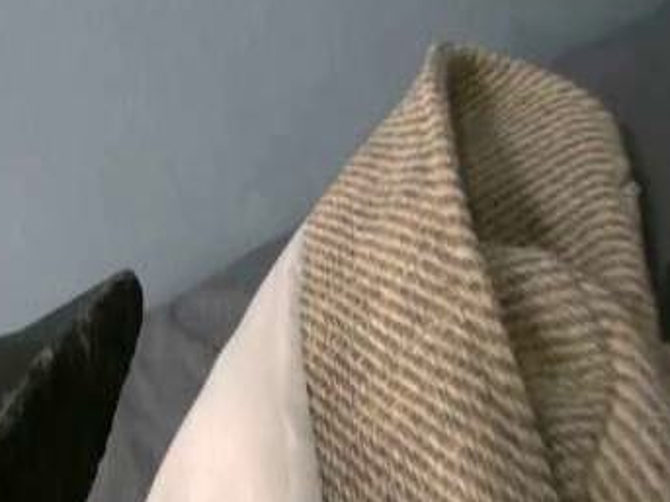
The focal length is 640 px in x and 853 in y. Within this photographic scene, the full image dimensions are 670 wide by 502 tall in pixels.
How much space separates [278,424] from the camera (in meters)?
0.21

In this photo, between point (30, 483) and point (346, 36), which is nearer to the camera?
point (30, 483)

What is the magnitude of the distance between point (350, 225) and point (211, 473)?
0.09m

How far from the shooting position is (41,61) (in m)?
0.44

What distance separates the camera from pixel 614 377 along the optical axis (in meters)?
0.19

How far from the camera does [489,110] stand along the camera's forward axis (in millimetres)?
271

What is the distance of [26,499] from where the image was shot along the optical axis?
8.7cm

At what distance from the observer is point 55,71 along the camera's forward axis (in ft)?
1.46

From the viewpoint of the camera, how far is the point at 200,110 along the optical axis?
0.45 m

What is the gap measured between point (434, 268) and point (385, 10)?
0.685 feet

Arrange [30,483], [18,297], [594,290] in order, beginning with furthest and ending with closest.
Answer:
[18,297]
[594,290]
[30,483]

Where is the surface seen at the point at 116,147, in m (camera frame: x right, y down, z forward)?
(-0.165, -0.058, 0.486)

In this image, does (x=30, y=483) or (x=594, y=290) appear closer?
(x=30, y=483)

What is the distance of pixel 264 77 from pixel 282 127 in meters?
0.03

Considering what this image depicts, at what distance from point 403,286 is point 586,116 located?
4.27 inches

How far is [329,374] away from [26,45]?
1.071 feet

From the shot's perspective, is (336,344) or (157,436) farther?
(157,436)

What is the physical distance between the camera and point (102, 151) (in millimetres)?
491

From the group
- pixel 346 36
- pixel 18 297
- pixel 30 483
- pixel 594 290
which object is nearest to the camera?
pixel 30 483

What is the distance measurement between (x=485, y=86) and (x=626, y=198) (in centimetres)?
6.9

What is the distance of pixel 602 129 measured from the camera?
0.26 m

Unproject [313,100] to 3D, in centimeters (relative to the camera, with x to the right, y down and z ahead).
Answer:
(-1.4, -7.6, 43.6)

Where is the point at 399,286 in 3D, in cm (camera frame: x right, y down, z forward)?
(2.2, 0.9, 21.6)
